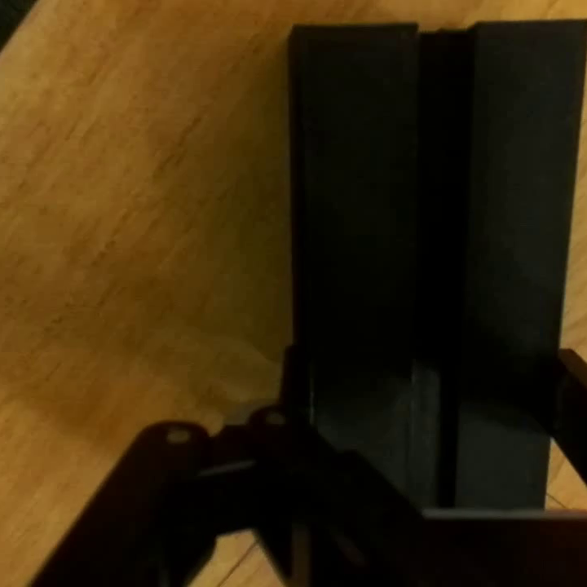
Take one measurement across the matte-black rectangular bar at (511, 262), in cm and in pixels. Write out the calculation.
Physical size ≈ 2.5 cm
Opposite edges: (466, 259), (566, 266)
Size in pixels = √((566 - 466)² + (266 - 259)²) = 100 px
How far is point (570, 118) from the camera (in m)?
0.137
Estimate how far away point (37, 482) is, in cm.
18.5
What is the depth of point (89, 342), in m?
0.178
